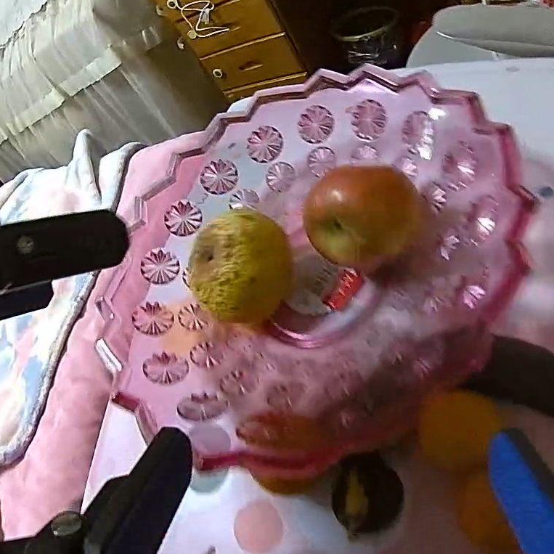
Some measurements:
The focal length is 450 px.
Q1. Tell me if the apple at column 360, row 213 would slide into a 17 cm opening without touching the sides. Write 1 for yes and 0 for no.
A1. 1

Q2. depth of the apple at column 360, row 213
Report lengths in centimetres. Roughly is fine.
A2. 25 cm

